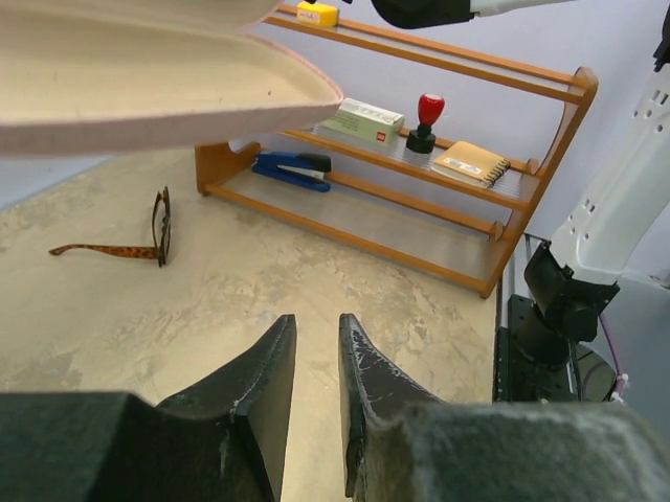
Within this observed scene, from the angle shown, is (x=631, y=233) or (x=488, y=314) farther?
(x=488, y=314)

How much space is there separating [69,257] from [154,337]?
18.4cm

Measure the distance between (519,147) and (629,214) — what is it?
329 mm

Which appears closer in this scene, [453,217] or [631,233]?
[631,233]

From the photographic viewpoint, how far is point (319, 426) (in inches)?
15.75

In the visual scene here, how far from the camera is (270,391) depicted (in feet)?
0.275

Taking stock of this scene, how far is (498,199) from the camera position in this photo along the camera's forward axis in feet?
1.661

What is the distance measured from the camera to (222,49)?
169 mm

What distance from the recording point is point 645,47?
0.545 m

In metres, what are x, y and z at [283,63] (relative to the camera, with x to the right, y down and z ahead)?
(-0.026, -0.087, 0.184)

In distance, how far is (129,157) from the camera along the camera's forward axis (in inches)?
29.20

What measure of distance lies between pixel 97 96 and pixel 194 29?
0.063m

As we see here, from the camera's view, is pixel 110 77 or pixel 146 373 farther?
pixel 146 373

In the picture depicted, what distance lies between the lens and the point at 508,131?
25.79 inches

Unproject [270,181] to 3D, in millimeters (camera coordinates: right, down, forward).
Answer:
(-127, -133, 744)

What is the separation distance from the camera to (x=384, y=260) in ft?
2.050

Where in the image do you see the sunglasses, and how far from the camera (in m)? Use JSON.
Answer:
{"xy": [155, 227], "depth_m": 0.574}

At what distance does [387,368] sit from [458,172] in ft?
1.564
